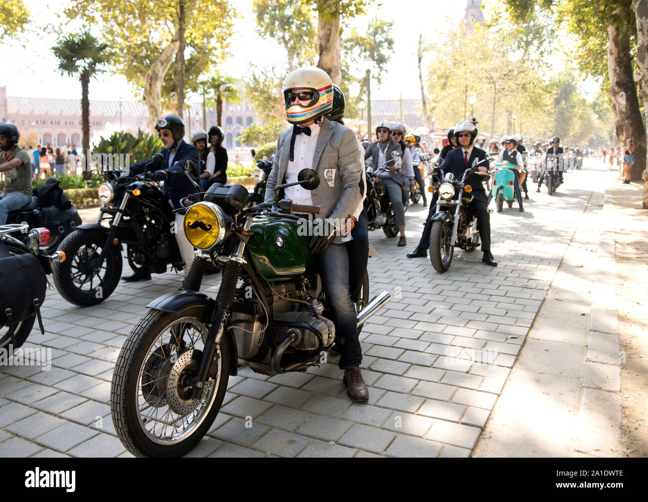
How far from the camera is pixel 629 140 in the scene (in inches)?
821

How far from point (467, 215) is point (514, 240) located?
205 centimetres

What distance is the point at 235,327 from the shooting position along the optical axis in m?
3.33

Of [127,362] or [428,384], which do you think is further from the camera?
[428,384]

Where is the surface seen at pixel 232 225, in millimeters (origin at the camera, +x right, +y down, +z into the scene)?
(-490, -136, 2941)

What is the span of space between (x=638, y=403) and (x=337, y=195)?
2.45 meters

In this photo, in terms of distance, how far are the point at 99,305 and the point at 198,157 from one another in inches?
85.2

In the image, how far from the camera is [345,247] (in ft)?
12.6

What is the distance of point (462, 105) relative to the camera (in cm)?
5269

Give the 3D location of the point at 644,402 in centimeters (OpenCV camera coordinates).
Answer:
(212, 100, 364)

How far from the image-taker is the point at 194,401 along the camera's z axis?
3.11 m

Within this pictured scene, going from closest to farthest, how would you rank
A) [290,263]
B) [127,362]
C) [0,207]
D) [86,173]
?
[127,362], [290,263], [0,207], [86,173]

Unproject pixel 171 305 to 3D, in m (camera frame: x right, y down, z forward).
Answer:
(-0.80, 0.29, 2.89)

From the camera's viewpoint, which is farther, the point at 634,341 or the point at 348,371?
the point at 634,341

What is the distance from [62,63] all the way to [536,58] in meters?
47.1

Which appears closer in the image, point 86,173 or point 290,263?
point 290,263

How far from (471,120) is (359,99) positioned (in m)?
45.1

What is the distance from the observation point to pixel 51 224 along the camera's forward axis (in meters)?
6.86

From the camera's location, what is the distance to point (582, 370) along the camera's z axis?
419cm

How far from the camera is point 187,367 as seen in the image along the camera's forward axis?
10.1 feet

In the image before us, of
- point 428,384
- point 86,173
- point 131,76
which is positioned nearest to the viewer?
point 428,384

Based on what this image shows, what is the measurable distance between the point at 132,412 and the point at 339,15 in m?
14.9

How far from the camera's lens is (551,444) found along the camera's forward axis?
313 cm
